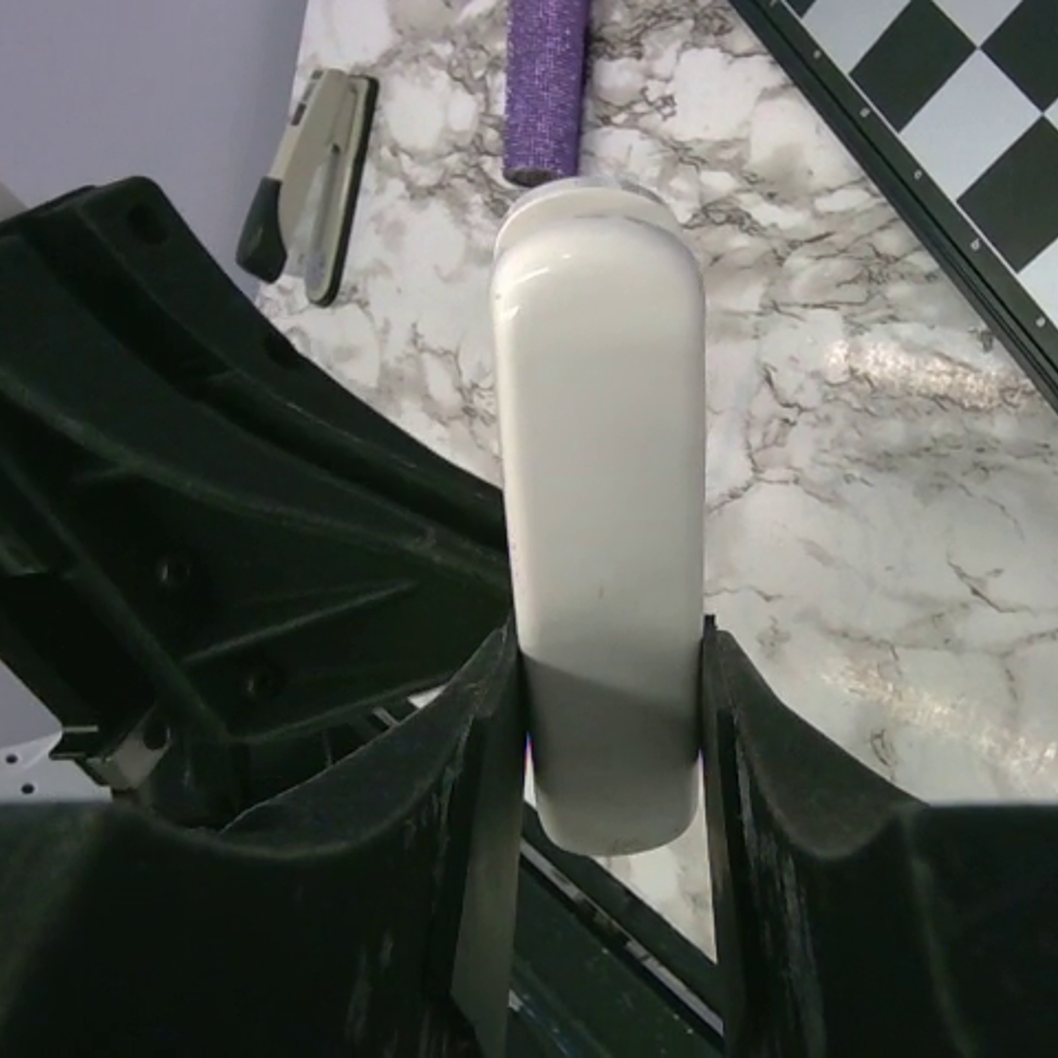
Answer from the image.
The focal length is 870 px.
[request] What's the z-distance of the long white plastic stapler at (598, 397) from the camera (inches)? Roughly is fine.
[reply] 4
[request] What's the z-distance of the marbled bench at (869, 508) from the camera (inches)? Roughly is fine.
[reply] 13
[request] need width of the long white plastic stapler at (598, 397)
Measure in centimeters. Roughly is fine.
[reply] 3
